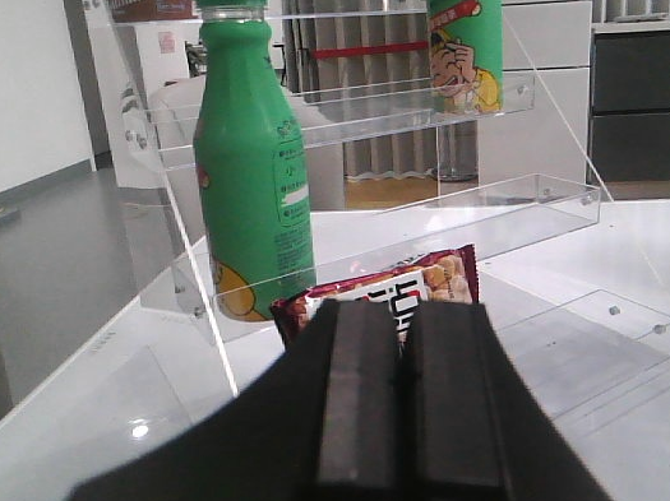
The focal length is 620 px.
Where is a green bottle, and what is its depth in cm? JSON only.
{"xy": [248, 143], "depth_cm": 35.9}
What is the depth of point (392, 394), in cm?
8.9
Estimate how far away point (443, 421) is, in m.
0.080
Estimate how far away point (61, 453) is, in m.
0.434
